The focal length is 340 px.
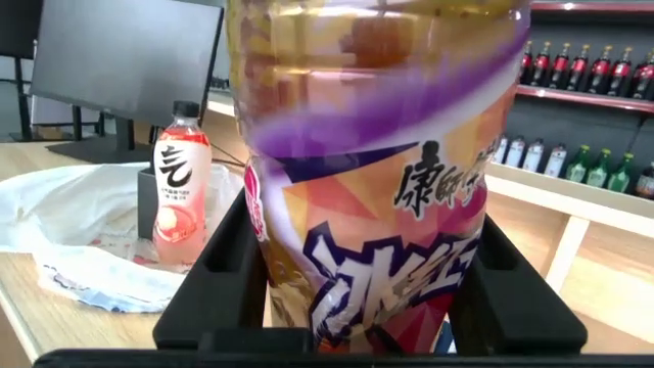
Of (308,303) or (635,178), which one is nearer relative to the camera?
(308,303)

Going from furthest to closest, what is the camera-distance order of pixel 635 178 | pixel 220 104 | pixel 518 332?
1. pixel 635 178
2. pixel 220 104
3. pixel 518 332

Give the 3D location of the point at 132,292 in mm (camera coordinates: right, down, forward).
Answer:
(-203, 114, 348)

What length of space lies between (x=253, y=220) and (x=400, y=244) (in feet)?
0.119

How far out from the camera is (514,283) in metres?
0.076

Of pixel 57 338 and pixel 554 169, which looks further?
pixel 554 169

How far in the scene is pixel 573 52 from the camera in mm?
1664

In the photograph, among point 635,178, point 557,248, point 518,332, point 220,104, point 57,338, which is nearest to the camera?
point 518,332

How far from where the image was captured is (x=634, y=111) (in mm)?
1536

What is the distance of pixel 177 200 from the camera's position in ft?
1.345

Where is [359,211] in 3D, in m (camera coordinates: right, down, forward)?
(0.006, 0.005, 0.065)

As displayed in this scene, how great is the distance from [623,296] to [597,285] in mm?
29

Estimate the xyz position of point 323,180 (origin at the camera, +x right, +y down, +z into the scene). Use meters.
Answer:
(-0.001, -0.001, 0.063)

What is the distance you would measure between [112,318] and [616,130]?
2041 mm

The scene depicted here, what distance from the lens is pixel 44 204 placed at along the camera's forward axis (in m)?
0.438

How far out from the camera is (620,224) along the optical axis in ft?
1.185

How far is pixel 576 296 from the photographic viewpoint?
48.3 cm

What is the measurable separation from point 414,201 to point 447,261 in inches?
0.79

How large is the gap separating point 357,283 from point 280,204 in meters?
0.024

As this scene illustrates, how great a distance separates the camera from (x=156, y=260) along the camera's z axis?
0.438m

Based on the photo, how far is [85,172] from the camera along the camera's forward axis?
0.474 metres

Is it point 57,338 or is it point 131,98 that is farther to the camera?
point 131,98

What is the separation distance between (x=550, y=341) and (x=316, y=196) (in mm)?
52
